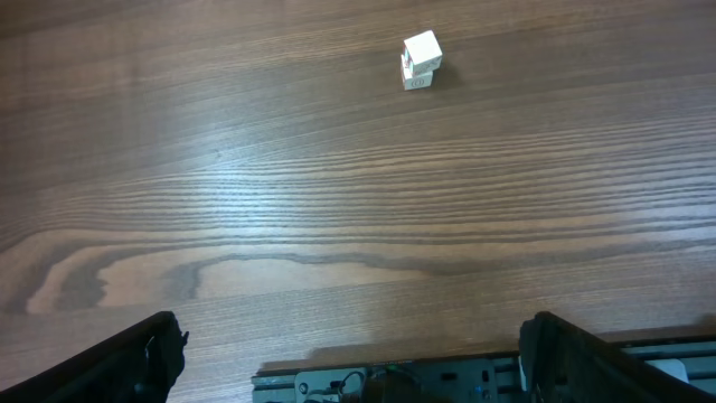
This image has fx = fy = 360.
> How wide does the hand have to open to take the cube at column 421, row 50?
Something like 0.03 metres.
